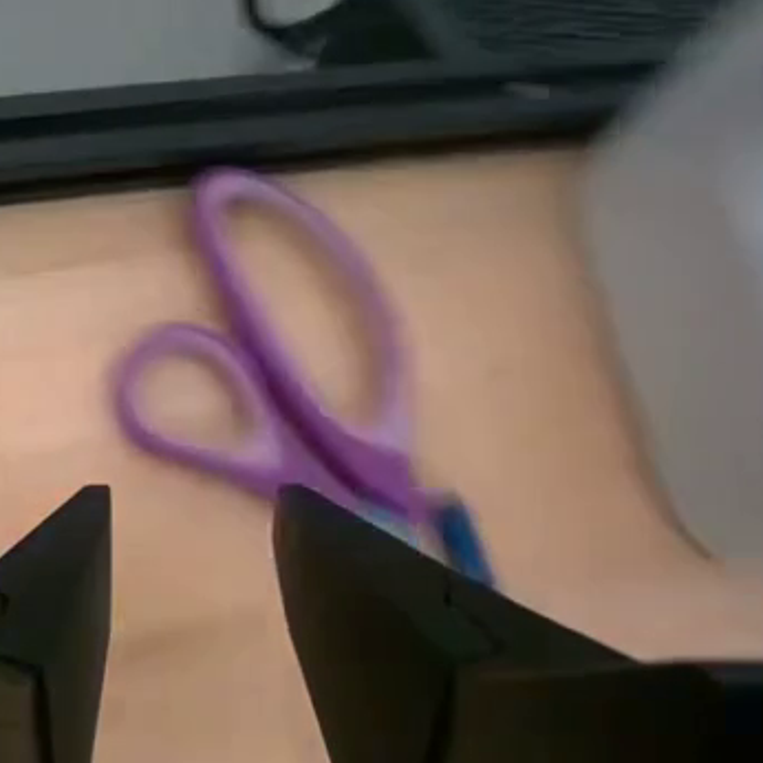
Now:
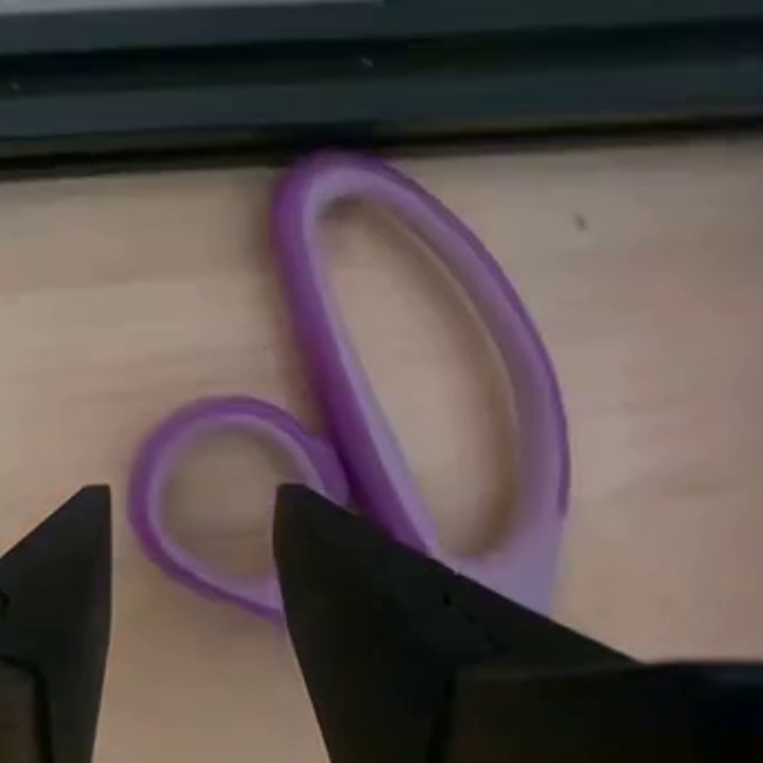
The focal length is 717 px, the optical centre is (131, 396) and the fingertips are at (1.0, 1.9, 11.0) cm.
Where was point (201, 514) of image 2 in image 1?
[170, 410]
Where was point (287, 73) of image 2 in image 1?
[186, 122]
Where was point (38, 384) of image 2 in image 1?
[44, 332]
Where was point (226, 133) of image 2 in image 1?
[150, 157]
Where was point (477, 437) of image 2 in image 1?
[351, 350]
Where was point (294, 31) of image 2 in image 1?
[186, 96]
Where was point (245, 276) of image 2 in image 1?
[178, 255]
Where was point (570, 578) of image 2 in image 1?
[425, 445]
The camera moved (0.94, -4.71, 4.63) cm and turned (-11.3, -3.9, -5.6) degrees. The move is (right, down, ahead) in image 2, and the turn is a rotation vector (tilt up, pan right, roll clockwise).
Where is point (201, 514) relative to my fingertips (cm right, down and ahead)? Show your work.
In image 1: (170, 410)
Lens distortion: small
With the camera's turn undone = (170, 410) rotated by (11.3, 3.9, 5.6) degrees = (226, 273)
Disparity in y = 273 - 514 = -241 px
Pixels from centre = 273 - 396 = -123 px
Depth = (focal length · move down - pixels from centre · move ahead) / disparity = (717 · (-4.71) - (-123) · 4.63) / (-241) = (-3377.07 - (-569.49)) / (-241) = -2807.58 / (-241) = 11.6 cm
Right of the camera = (x - centre x) · depth / focal length = (201 - 131) · 11.6 / 717 = 1.1 cm
Down from the camera = (y - centre y) · depth / focal length = (514 - 396) · 11.6 / 717 = 1.9 cm
From the fingertips = (right, down, depth) - fingertips = (1.1, 1.9, 11.6) - (1.0, 1.9, 11.0) = (0.1, 0.0, 0.6) cm
Between the fingers? maybe
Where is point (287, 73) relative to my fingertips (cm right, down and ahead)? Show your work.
In image 1: (186, 122)
Lens distortion: small
With the camera's turn undone = (186, 122) rotated by (11.3, 3.9, 5.6) degrees = (281, -49)
Disparity in y = -49 - 73 = -122 px
Pixels from centre = -49 - 396 = -445 px
Depth = (focal length · move down - pixels from centre · move ahead) / disparity = (717 · (-4.71) - (-445) · 4.63) / (-122) = (-3377.07 - (-2060.35)) / (-122) = -1316.72 / (-122) = 10.8 cm
Right of the camera = (x - centre x) · depth / focal length = (287 - 131) · 10.8 / 717 = 2.3 cm
Down from the camera = (y - centre y) · depth / focal length = (73 - 396) · 10.8 / 717 = -4.9 cm
From the fingertips = (right, down, depth) - fingertips = (2.3, -4.9, 10.8) - (1.0, 1.9, 11.0) = (1.3, -6.8, -0.2) cm
Between the fingers? no
